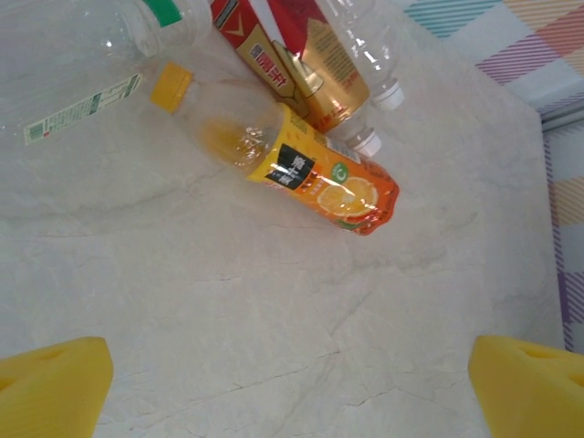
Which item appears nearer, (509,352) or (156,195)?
(509,352)

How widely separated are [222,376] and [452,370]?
10.98 inches

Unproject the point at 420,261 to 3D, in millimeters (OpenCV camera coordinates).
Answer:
(150, 46, 401)

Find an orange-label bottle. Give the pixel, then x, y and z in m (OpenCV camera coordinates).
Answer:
(306, 172), at (0.014, -0.035, 0.263)

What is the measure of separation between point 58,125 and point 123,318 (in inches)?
4.85

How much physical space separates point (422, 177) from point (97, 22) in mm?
359

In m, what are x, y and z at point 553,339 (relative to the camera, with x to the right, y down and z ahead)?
(0.411, 0.184, 0.546)

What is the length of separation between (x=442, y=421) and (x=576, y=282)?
1.455 feet

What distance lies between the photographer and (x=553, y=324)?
21.82 inches

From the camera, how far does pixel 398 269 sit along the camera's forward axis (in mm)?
379

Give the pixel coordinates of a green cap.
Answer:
(163, 11)

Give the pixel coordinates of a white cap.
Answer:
(391, 97)

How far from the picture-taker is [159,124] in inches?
10.35

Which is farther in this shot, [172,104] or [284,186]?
[284,186]

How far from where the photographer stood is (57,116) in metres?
0.20

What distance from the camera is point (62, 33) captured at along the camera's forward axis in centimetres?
23.7

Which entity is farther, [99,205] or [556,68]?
[556,68]

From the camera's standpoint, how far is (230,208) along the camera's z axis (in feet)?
0.93

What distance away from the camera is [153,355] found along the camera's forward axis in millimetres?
235

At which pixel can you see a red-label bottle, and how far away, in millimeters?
(287, 55), 274 millimeters

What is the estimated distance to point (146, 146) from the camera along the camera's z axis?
0.26m
